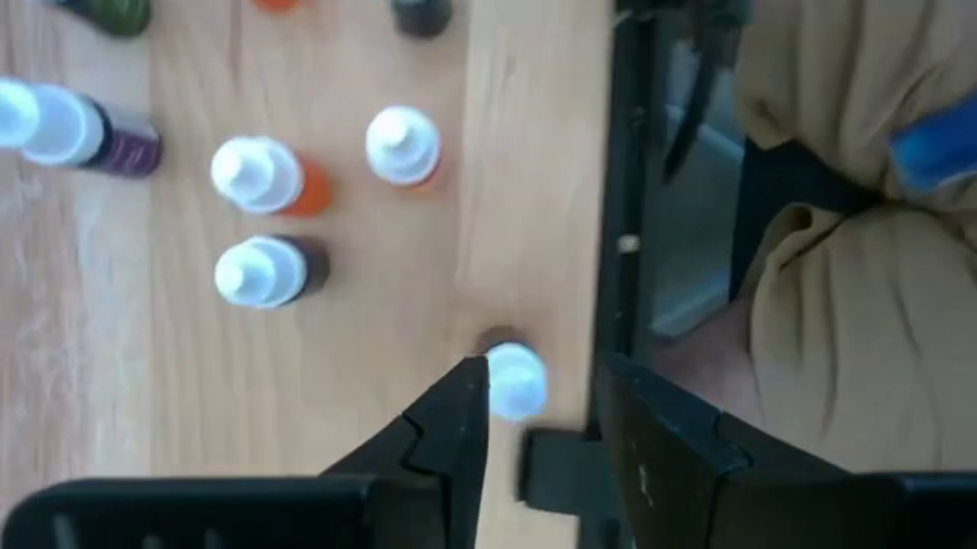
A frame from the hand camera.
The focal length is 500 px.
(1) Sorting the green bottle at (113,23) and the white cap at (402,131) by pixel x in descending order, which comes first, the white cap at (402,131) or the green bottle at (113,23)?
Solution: the white cap
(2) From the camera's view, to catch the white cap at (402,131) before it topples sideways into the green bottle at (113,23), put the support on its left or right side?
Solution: left
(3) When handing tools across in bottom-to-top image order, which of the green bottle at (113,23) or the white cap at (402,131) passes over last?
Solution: the green bottle
